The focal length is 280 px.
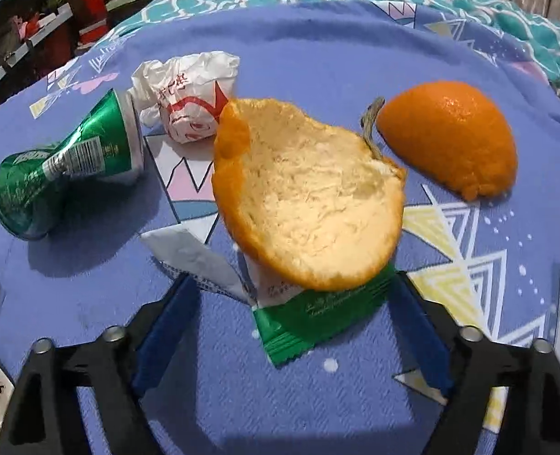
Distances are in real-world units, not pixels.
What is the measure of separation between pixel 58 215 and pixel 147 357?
0.428ft

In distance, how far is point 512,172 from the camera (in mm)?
129

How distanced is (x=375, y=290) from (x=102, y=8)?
2.095 m

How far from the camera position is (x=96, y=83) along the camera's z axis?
0.878ft

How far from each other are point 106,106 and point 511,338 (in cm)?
23.4

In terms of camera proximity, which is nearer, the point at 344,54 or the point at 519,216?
the point at 519,216

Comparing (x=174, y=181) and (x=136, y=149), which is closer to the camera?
(x=136, y=149)

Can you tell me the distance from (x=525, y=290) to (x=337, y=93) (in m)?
0.197

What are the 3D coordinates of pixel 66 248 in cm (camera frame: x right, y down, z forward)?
(-13.2, 1.5, 13.7)

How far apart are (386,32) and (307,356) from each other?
35.0 centimetres

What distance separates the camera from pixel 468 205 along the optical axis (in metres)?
0.142

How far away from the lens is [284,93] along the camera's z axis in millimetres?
210

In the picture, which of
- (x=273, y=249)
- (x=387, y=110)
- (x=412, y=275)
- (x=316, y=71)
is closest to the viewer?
(x=273, y=249)

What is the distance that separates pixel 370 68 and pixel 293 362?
0.258m

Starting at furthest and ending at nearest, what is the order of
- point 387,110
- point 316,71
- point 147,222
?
point 316,71 → point 387,110 → point 147,222

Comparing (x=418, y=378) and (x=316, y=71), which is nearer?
(x=418, y=378)

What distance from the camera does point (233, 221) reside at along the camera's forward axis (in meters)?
0.082

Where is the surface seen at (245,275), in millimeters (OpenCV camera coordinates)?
(-16, 22, 126)

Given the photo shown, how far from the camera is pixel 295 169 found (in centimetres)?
9.9

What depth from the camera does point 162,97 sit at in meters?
0.153

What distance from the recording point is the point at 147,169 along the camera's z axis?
169mm

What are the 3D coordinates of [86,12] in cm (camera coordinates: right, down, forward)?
(-126.9, -132.7, 106.6)

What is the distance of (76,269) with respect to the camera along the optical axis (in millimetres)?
130
